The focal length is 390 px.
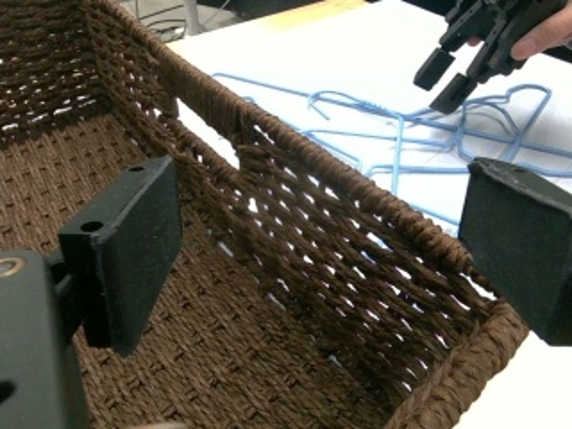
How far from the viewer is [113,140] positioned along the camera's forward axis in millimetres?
342

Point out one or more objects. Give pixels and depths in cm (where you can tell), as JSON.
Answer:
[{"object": "basket wall", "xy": [338, 222], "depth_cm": 16.8}, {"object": "hangers", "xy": [419, 134]}]

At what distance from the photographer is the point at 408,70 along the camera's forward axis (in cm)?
47.7

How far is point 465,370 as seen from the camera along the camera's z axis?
3.76 inches

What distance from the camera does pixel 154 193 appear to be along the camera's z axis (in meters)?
0.09

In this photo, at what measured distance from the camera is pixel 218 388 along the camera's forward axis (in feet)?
0.67

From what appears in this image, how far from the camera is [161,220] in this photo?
0.316ft

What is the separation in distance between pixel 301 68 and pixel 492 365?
42.6 centimetres

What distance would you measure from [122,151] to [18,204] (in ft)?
0.28

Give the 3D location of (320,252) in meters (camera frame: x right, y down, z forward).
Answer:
(0.017, 0.018, 0.185)

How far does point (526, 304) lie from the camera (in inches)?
3.17

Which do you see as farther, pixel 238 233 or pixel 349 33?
pixel 349 33

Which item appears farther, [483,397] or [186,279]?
[186,279]

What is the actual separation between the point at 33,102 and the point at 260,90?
0.21 metres

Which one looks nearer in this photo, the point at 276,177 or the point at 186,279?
the point at 276,177

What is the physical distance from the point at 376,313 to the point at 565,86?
47.3 centimetres

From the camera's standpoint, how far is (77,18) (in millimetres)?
323

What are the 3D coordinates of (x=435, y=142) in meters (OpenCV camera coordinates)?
(0.143, -0.070, 0.368)
